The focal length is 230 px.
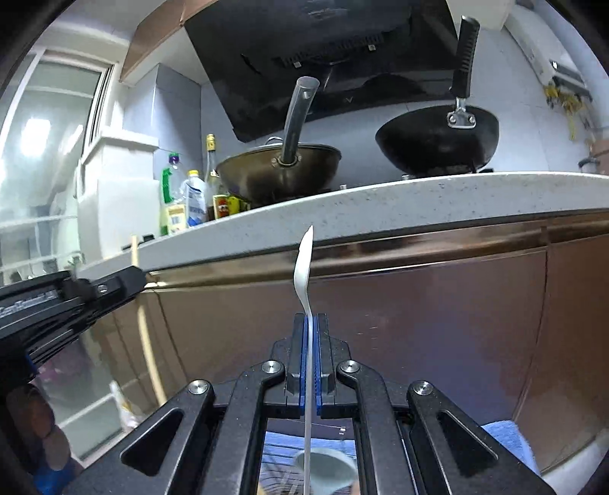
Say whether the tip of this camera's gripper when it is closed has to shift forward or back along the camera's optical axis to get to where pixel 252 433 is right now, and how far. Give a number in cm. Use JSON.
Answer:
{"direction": "back", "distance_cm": 8.1}

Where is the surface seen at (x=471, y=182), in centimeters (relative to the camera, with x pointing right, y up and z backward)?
(14.9, 7.1, -17.1)

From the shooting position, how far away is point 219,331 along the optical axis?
299 mm

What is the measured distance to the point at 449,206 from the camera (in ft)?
0.60

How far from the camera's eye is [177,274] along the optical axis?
1.001 ft

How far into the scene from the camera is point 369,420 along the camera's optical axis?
0.05m

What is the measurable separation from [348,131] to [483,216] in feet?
2.23

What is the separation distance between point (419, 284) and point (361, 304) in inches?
2.45

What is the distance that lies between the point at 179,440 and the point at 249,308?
0.24 meters

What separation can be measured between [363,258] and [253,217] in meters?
0.12

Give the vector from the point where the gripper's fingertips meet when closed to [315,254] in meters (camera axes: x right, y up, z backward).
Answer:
(0.004, 0.042, -0.108)

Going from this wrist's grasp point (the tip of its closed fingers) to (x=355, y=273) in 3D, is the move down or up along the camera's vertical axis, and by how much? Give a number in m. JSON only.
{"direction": "up", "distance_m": 0.023}

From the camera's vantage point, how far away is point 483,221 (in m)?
0.18

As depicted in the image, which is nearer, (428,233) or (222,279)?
(428,233)

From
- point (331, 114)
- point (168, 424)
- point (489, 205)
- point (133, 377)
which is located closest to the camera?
point (168, 424)

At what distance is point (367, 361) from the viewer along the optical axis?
9.54 inches

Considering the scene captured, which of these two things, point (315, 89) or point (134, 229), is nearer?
point (315, 89)

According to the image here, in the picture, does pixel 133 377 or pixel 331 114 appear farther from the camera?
pixel 331 114

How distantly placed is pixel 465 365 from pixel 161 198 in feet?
2.49

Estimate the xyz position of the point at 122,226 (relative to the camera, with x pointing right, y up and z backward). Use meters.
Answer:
(-0.477, 0.083, -0.452)

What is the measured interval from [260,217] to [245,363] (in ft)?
0.66

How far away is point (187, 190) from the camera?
1.887 ft

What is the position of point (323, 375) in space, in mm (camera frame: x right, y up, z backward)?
(5, -41, -76)

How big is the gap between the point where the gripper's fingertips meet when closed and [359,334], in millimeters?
130

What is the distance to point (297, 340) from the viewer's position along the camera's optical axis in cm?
9.3

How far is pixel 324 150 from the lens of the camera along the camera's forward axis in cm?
46.1

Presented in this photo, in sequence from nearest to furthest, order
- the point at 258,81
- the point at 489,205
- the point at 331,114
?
the point at 489,205 → the point at 258,81 → the point at 331,114
